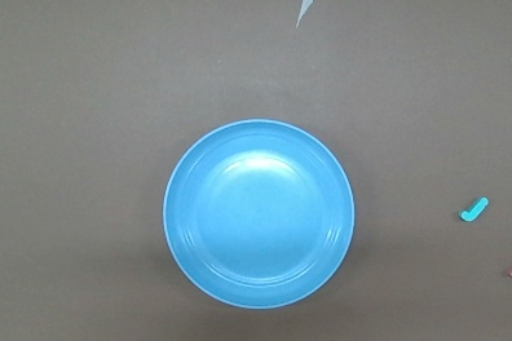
narrower than 10 cm, the blue plate at pixel x=260, y=198?
No
